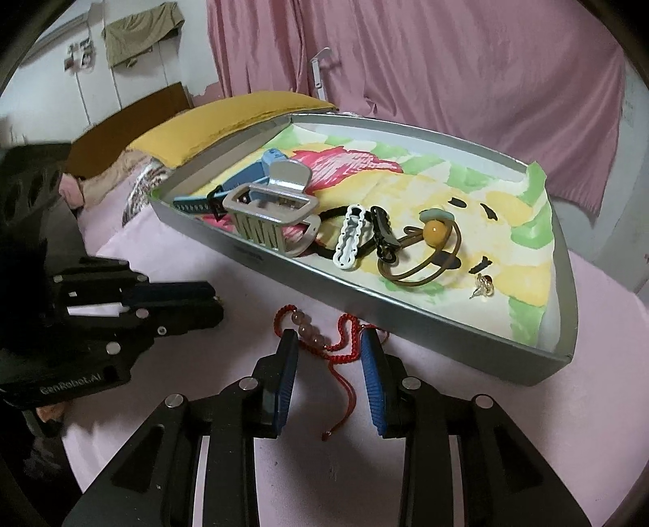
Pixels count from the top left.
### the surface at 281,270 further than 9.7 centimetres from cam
Yep

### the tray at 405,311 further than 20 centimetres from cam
Nope

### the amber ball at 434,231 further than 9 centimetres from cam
Yep

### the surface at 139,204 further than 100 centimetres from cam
Nope

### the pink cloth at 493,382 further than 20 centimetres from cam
Nope

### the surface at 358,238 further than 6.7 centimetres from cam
Yep

